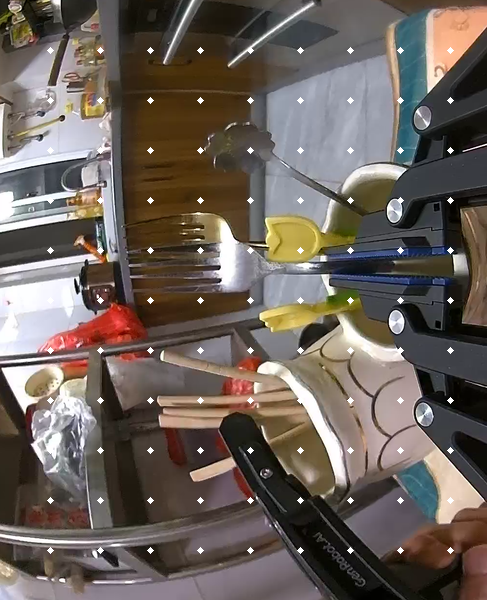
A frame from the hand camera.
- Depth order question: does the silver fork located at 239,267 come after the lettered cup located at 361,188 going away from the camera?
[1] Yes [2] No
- [1] Yes
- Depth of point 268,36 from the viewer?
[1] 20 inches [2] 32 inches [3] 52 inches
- [1] 20 inches
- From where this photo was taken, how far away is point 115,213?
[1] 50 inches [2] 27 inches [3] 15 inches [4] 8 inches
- [1] 50 inches
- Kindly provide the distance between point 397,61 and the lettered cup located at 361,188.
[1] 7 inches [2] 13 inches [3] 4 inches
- [1] 7 inches
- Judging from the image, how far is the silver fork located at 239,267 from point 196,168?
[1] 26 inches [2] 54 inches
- [2] 54 inches
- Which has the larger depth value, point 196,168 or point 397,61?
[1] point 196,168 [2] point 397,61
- [1] point 196,168
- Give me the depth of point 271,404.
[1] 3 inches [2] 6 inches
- [2] 6 inches
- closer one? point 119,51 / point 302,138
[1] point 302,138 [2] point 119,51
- [2] point 119,51
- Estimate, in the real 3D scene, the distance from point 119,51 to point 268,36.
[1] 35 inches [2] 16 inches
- [2] 16 inches
